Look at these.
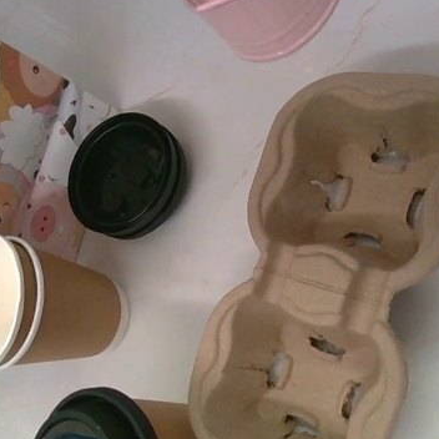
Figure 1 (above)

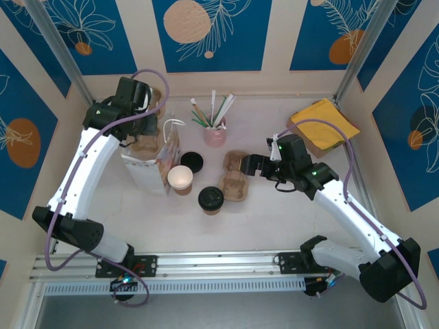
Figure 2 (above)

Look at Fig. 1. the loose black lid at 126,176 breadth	9.0 centimetres
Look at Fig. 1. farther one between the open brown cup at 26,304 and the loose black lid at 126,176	the loose black lid
